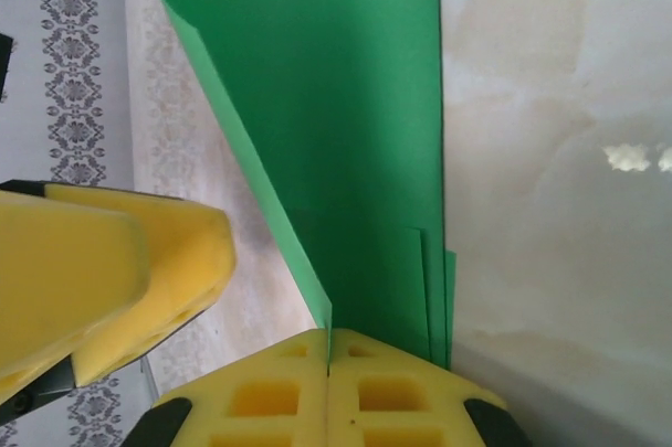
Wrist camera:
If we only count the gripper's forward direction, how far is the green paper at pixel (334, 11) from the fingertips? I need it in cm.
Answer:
2.4
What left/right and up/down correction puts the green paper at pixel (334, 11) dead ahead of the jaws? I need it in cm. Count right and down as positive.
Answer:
(0.1, -6.6)
